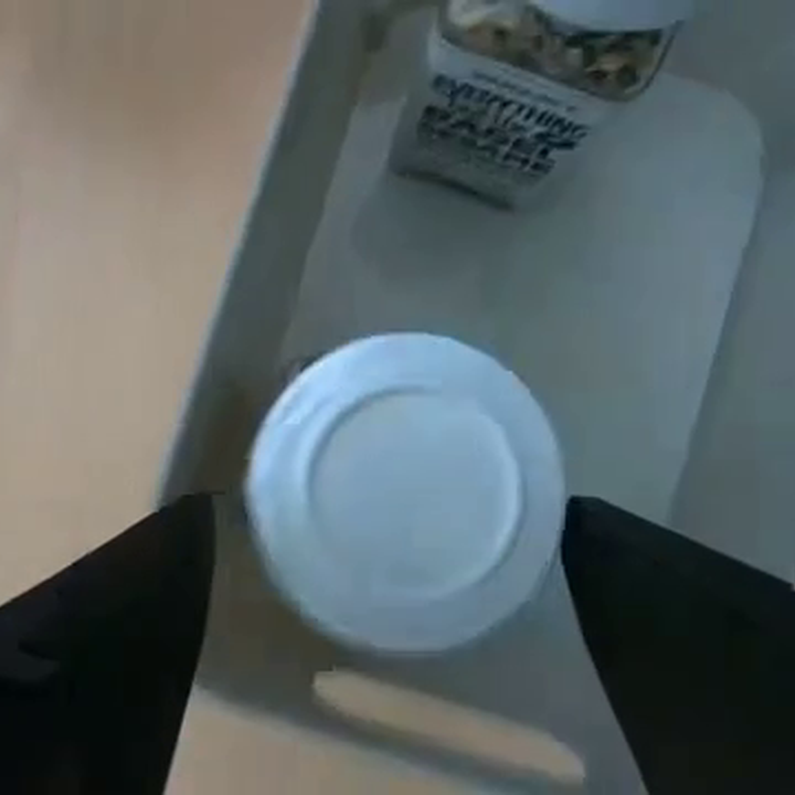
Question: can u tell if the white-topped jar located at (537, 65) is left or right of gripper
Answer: right

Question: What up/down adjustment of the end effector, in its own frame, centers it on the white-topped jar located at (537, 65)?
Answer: 70 millimeters up

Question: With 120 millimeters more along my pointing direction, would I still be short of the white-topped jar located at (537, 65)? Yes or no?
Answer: No

